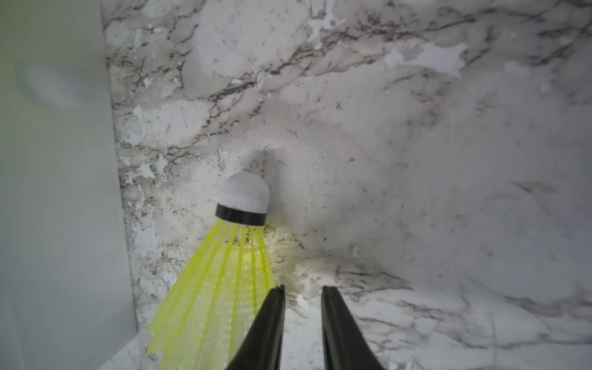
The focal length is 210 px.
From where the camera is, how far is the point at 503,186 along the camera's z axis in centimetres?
9.0

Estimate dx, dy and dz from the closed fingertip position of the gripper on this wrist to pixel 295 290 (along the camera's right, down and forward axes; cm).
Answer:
(-0.2, 0.8, 2.8)

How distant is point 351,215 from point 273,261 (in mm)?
53

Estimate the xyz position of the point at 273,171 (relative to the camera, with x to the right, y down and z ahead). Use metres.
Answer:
(-0.013, -0.007, 0.117)

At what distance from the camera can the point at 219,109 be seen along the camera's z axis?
120 millimetres

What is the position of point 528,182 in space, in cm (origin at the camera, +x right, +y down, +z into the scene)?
(9.8, -0.1, 8.8)

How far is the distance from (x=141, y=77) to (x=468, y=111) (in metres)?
0.18

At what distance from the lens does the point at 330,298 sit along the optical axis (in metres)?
0.09

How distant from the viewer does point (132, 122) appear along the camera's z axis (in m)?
0.14

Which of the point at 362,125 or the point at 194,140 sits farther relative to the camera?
the point at 194,140

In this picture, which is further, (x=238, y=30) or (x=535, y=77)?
(x=238, y=30)

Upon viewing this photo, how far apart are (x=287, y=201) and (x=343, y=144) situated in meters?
0.04

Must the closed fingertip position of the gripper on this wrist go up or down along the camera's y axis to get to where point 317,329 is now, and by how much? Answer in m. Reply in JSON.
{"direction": "down", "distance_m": 0.030}

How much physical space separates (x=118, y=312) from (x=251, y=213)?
0.455 ft

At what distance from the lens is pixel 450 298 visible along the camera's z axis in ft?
0.33

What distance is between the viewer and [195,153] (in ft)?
0.42

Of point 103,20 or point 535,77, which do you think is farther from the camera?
point 103,20

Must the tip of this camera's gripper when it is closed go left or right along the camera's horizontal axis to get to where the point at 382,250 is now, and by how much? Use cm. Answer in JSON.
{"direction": "right", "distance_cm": 4.4}

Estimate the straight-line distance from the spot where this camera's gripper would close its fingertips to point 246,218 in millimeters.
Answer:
44

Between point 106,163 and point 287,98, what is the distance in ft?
0.43

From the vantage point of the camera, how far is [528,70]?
8.3 cm

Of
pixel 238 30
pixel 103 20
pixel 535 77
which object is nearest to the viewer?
pixel 535 77

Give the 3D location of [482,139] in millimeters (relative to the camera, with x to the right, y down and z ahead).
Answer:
(80, -18, 90)

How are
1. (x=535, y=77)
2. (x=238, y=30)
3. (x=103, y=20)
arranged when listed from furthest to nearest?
(x=103, y=20), (x=238, y=30), (x=535, y=77)

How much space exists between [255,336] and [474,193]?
0.348 feet

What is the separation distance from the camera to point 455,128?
0.302 feet

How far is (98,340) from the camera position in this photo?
142 millimetres
